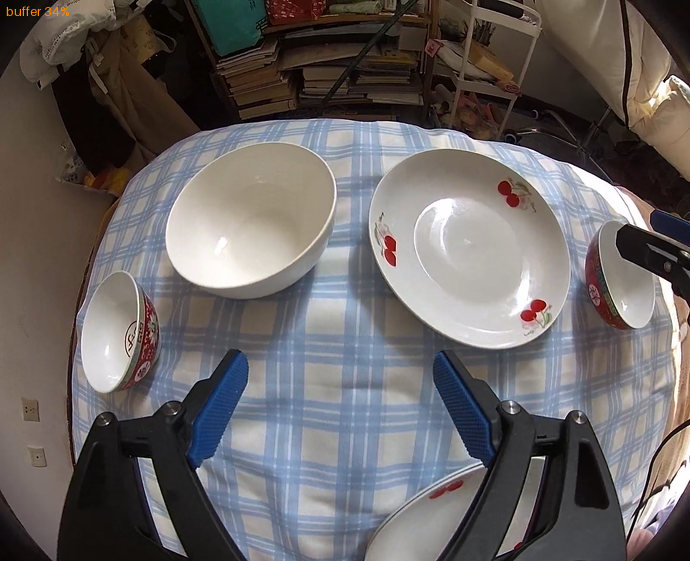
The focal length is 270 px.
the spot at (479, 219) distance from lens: 22.2 centimetres
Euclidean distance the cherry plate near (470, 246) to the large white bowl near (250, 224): 20.0 centimetres
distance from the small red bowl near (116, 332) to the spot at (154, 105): 79.8 centimetres
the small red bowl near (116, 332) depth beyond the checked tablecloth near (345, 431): 3.3 centimetres
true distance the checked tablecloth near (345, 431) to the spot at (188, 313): 16.6 centimetres
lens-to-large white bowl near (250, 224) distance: 23.5 centimetres
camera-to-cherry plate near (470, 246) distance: 21.3 centimetres
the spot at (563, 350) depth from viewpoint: 17.1 centimetres
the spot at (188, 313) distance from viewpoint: 21.1 centimetres
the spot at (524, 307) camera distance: 18.5 centimetres
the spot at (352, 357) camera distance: 18.5 centimetres
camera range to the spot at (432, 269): 20.7 centimetres
